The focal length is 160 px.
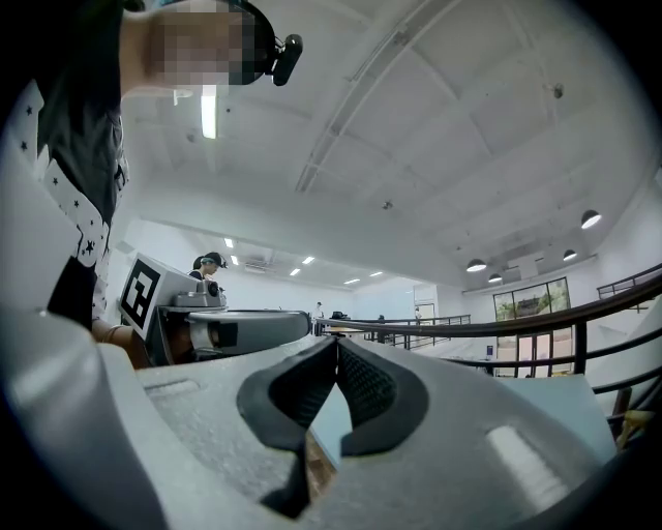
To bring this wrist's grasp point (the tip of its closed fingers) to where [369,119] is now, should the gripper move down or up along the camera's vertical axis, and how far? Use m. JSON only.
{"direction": "up", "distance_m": 2.295}

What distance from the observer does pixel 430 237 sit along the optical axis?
15.854ft

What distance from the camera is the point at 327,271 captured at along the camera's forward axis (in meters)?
6.917

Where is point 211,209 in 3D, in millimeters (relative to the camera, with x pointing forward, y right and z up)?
(2420, -2245, 963)

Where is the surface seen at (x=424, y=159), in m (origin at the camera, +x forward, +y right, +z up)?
(2.509, 1.805, 1.992)

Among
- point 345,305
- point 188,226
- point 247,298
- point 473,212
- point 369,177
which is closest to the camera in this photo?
point 188,226

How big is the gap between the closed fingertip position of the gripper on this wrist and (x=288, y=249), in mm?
3005

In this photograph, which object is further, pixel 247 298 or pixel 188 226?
pixel 247 298

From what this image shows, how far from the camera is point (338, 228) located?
11.497 feet

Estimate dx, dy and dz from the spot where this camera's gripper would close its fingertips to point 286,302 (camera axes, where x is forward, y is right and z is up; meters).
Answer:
(7.086, -2.208, -1.916)

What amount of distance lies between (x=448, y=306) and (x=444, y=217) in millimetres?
3905

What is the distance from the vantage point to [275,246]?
2.899 meters

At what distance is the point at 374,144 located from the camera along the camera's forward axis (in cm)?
236.2

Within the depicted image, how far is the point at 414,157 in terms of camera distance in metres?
2.488

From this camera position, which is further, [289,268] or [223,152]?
[289,268]

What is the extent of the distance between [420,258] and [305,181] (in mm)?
4036

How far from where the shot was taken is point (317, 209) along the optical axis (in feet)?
10.979

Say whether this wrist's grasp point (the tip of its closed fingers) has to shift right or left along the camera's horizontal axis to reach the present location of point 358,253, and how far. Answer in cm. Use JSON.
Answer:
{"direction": "right", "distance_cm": 61.3}

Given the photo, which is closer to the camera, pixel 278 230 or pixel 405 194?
pixel 278 230

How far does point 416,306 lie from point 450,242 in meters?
2.891

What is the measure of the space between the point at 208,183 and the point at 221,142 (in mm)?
841

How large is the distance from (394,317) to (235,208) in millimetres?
6629

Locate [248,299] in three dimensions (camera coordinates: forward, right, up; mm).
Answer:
(6590, -3827, -1747)

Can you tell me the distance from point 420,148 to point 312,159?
1978mm

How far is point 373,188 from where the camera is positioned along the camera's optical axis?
10.510 feet

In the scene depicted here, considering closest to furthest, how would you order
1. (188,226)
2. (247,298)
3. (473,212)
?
(188,226) < (473,212) < (247,298)

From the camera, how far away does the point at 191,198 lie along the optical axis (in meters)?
2.265
